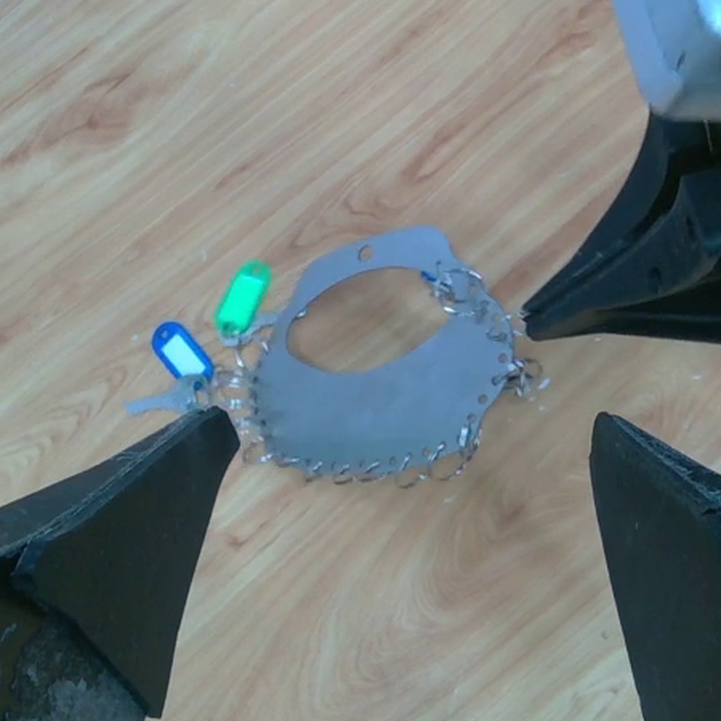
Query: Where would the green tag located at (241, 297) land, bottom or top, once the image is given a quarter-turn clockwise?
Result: top
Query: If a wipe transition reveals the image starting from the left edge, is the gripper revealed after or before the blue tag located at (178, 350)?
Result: after
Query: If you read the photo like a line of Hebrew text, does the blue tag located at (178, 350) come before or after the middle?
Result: after
